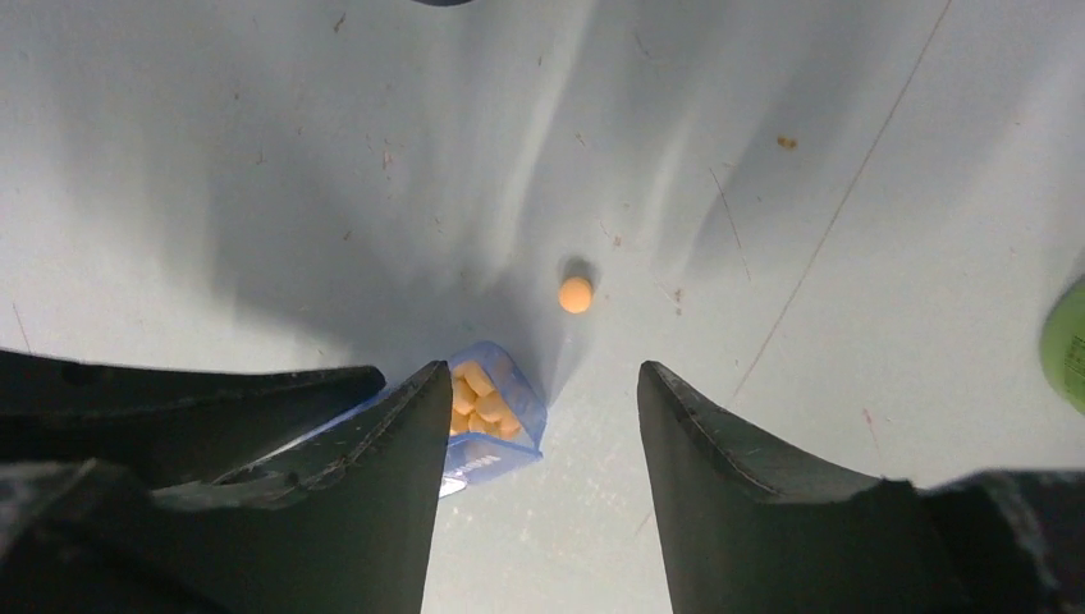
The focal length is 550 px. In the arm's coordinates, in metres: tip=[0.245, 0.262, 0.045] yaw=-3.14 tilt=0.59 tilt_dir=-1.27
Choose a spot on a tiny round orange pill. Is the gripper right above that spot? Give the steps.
Tiny round orange pill: pixel (575, 294)
Spot straight below the gripper: (563, 331)
Gap right in the picture ≈ 0.004 m
Gap up in the picture ≈ 0.014 m
Picture right, in the arm's axes = (cos(yaw), sin(yaw)) = (cos(-3.14), sin(-3.14)) = (-1.000, -0.002)
Picture up, in the arm's axes = (-sin(yaw), cos(yaw)) = (0.002, -1.000)
Move = gap right × picture right + gap up × picture up = 0.004 × (-1.000, -0.002) + 0.014 × (0.002, -1.000) = (-0.004, -0.014) m
Goal = tip + move = (0.245, 0.262) + (-0.004, -0.014) = (0.241, 0.248) m
Distance to move = √((-0.004)² + (-0.014)²) = 0.015 m
Lined up (within 0.02 m)? 0.015 < 0.02, so yes
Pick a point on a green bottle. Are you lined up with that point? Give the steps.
Green bottle: pixel (1052, 346)
Spot straight below the gripper: (563, 331)
Gap right in the picture ≈ 0.136 m
Gap up in the picture ≈ 0.007 m (measured in the arm's xy plane; from this camera angle, the point appears below the landing spot)
Picture right, in the arm's axes = (cos(yaw), sin(yaw)) = (cos(-3.14), sin(-3.14)) = (-1.000, -0.002)
Picture up, in the arm's axes = (-sin(yaw), cos(yaw)) = (0.002, -1.000)
Move = gap right × picture right + gap up × picture up = 0.136 × (-1.000, -0.002) + 0.007 × (0.002, -1.000) = (-0.136, -0.007) m
Goal = tip + move = (0.245, 0.262) + (-0.136, -0.007) = (0.109, 0.255) m
Distance to move = √((-0.136)² + (-0.007)²) = 0.136 m
Lined up (within 0.02 m)? 0.136 ≥ 0.02, so no
